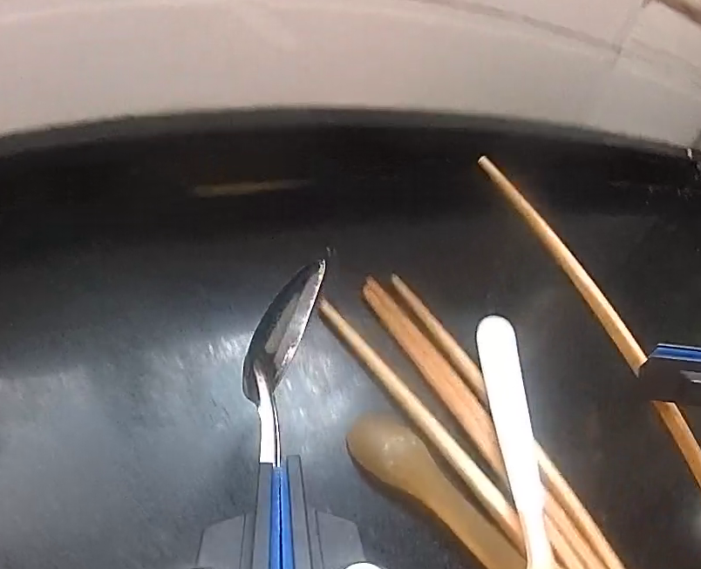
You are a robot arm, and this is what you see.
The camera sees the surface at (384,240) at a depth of 28.8 cm.
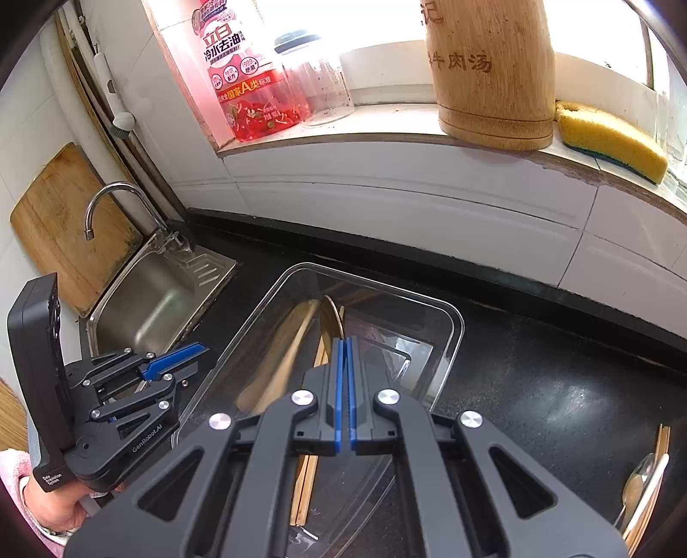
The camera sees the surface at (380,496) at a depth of 17.0 cm.
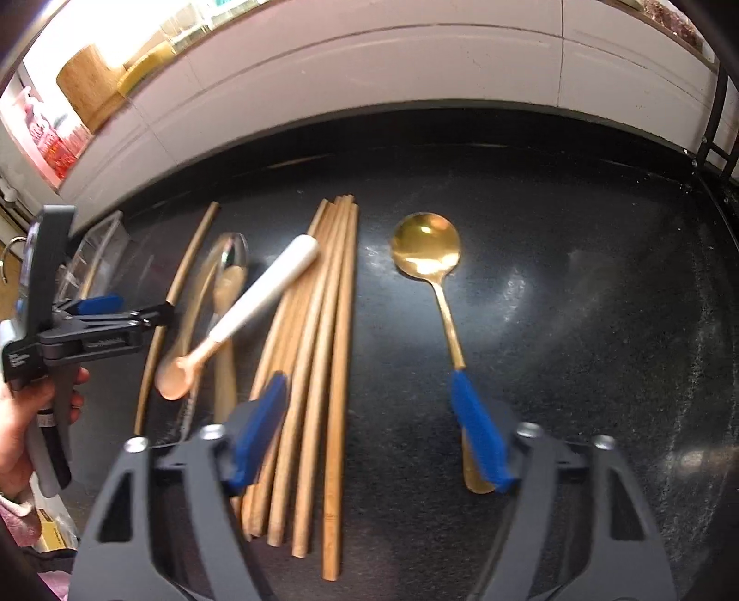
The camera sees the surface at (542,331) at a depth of 13.4 cm.
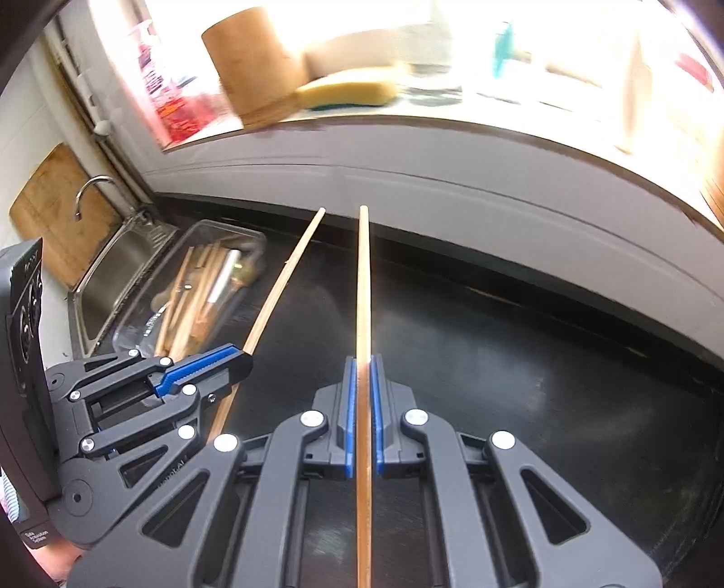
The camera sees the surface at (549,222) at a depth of 18.7 cm.
